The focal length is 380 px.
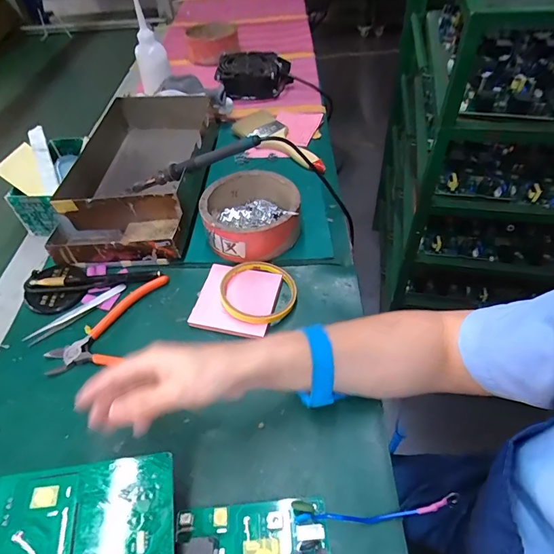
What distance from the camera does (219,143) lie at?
2.207 feet

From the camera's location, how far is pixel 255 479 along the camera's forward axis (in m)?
0.315

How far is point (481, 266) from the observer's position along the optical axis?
29.43 inches

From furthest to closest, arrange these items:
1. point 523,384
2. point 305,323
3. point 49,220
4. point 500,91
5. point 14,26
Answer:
point 14,26 → point 500,91 → point 49,220 → point 305,323 → point 523,384

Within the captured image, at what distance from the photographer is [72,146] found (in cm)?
56.8

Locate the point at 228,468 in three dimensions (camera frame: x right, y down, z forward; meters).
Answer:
(-0.041, 0.160, 0.321)

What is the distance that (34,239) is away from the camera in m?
0.519

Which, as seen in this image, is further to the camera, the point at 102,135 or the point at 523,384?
the point at 102,135

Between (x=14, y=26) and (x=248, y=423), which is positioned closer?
(x=248, y=423)

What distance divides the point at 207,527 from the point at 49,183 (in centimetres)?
45.7

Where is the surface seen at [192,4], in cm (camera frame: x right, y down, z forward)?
(-25.7, -82.7, 116.4)

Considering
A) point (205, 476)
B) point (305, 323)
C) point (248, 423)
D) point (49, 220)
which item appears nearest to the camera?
point (205, 476)

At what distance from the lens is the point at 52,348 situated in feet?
1.327

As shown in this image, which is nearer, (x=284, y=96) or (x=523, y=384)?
(x=523, y=384)

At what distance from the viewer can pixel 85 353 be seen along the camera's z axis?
39.3cm

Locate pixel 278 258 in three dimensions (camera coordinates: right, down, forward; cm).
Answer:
(0.1, -2.3, 46.9)

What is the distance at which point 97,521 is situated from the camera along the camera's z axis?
25.0 centimetres

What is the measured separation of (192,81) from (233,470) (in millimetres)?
620

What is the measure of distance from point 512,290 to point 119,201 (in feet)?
2.738

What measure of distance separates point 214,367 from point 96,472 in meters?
0.109

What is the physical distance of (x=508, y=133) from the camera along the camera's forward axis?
0.556 m

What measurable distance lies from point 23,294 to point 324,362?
0.364 meters

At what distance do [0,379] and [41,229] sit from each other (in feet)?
0.696
